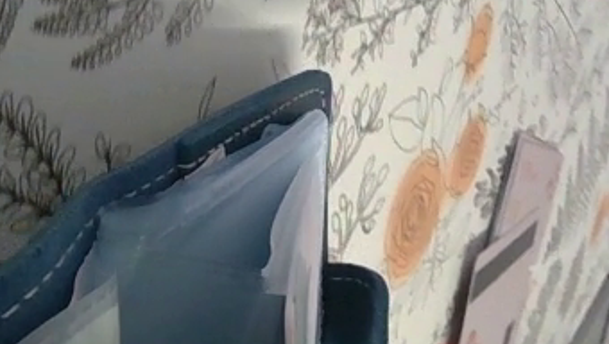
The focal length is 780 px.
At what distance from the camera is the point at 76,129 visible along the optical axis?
102 mm

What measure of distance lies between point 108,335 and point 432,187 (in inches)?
5.87

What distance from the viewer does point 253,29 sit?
0.133m

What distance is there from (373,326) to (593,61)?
29.3cm

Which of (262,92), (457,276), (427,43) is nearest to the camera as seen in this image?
(262,92)

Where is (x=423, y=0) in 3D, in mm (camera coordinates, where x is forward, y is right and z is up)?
(191, 29, 41)

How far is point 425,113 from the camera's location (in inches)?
8.33

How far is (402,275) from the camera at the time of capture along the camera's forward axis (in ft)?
0.753

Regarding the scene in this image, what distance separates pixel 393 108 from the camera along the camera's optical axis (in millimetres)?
191

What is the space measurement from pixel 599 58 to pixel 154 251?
360 millimetres

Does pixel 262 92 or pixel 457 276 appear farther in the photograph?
pixel 457 276

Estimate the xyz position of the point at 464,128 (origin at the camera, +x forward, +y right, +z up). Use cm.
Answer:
(24.3, 4.9, 1.3)

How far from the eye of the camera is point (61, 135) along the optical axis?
3.96 inches

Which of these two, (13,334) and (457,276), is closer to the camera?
(13,334)

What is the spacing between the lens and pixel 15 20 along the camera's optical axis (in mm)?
90

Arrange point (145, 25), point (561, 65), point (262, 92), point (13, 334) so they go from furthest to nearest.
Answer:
point (561, 65) → point (262, 92) → point (145, 25) → point (13, 334)

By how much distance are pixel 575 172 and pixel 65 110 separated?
0.379 m

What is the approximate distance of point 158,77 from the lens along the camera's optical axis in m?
0.114

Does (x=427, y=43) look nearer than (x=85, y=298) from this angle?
No

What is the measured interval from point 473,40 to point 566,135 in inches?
6.92

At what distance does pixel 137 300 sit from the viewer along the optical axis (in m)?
0.099

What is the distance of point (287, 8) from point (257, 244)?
0.051 m

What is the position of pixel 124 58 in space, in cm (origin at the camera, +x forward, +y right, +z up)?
(10.7, -2.5, 1.5)
